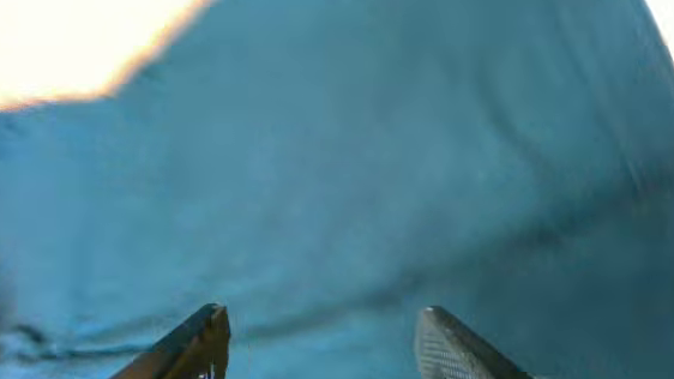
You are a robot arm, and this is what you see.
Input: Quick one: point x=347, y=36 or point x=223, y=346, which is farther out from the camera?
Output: point x=347, y=36
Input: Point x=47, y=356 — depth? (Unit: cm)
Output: 36.6
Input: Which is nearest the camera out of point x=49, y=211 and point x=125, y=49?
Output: point x=125, y=49
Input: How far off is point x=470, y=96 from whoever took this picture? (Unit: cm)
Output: 17.0
